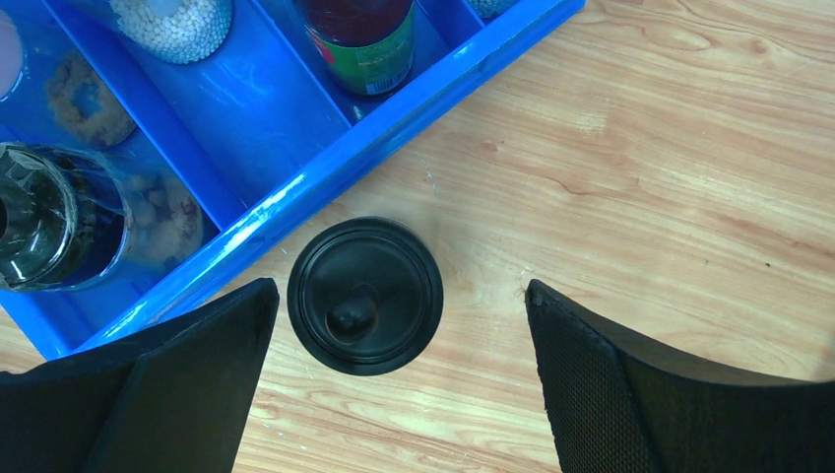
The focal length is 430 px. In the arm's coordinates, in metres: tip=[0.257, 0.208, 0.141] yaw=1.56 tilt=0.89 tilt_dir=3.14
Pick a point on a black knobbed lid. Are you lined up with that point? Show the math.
Black knobbed lid: pixel (392, 303)
Spot straight below the gripper: (398, 286)
Gap right in the picture ≈ -0.002 m
Gap up in the picture ≈ -0.007 m
Picture right, in the arm's axes = (cos(yaw), sin(yaw)) = (cos(1.56), sin(1.56)) = (0.011, 1.000)
Picture up, in the arm's axes = (-sin(yaw), cos(yaw)) = (-1.000, 0.011)
Move = gap right × picture right + gap up × picture up = -0.002 × (0.011, 1.000) + (-0.007) × (-1.000, 0.011) = (0.007, -0.002) m
Goal = tip + move = (0.257, 0.208) + (0.007, -0.002) = (0.264, 0.206) m
Distance to move = √(0.007² + (-0.002)²) = 0.007 m
Lined up (within 0.02 m)? 0.007 < 0.02, so yes
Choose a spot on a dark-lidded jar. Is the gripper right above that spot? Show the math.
Dark-lidded jar: pixel (360, 30)
Spot straight below the gripper: (398, 286)
Gap right in the picture ≈ -0.015 m
Gap up in the picture ≈ 0.103 m
Picture right, in the arm's axes = (cos(yaw), sin(yaw)) = (cos(1.56), sin(1.56)) = (0.011, 1.000)
Picture up, in the arm's axes = (-sin(yaw), cos(yaw)) = (-1.000, 0.011)
Move = gap right × picture right + gap up × picture up = -0.015 × (0.011, 1.000) + 0.103 × (-1.000, 0.011) = (-0.103, -0.014) m
Goal = tip + move = (0.257, 0.208) + (-0.103, -0.014) = (0.154, 0.194) m
Distance to move = √((-0.103)² + (-0.014)²) = 0.104 m
Lined up (within 0.02 m)? 0.104 ≥ 0.02, so no
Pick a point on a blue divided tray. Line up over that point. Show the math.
Blue divided tray: pixel (268, 140)
Spot straight below the gripper: (398, 286)
Gap right in the picture ≈ -0.087 m
Gap up in the picture ≈ 0.081 m
Picture right, in the arm's axes = (cos(yaw), sin(yaw)) = (cos(1.56), sin(1.56)) = (0.011, 1.000)
Picture up, in the arm's axes = (-sin(yaw), cos(yaw)) = (-1.000, 0.011)
Move = gap right × picture right + gap up × picture up = -0.087 × (0.011, 1.000) + 0.081 × (-1.000, 0.011) = (-0.082, -0.086) m
Goal = tip + move = (0.257, 0.208) + (-0.082, -0.086) = (0.175, 0.122) m
Distance to move = √((-0.082)² + (-0.086)²) = 0.119 m
Lined up before the move (within 0.02 m)? 0.119 ≥ 0.02, so no
